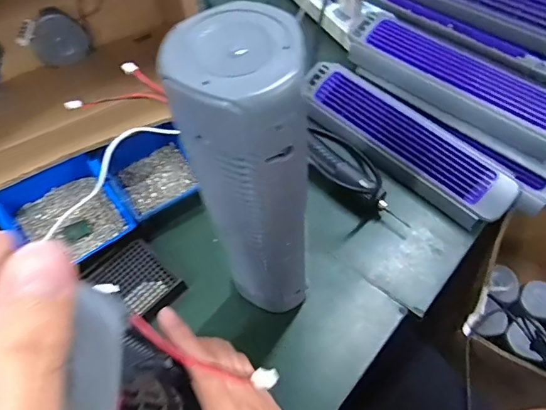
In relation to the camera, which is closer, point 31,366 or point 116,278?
point 31,366

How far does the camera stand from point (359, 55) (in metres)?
0.608

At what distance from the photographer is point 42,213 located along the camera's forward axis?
21.02 inches

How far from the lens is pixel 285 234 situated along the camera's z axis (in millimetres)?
340

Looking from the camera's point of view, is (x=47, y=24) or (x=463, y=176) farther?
(x=47, y=24)

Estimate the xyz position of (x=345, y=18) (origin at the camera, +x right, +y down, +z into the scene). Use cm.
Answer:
(11.3, -29.0, 70.0)

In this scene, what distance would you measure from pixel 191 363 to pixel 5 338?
19.6cm

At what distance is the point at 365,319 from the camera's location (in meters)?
0.483

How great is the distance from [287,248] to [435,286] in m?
0.224

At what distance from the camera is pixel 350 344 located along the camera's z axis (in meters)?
0.479

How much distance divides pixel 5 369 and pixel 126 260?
397 mm

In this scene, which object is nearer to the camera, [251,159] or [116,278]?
[251,159]

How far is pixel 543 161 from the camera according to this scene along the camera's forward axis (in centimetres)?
51.7

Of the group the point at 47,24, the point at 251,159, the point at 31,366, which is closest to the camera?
the point at 31,366

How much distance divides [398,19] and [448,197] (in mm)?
259

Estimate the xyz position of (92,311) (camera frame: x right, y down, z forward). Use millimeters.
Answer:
(-65, 38, 161)

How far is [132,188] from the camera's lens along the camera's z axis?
0.573 metres

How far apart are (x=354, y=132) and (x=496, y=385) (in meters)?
0.446

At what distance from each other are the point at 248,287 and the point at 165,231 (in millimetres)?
141

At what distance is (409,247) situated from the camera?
0.520m

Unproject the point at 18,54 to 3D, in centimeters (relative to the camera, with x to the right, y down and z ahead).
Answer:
(-38.2, -22.6, 67.3)

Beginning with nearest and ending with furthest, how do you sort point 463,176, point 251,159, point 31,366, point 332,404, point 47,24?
point 31,366
point 251,159
point 332,404
point 463,176
point 47,24

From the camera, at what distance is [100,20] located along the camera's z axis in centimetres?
68.7
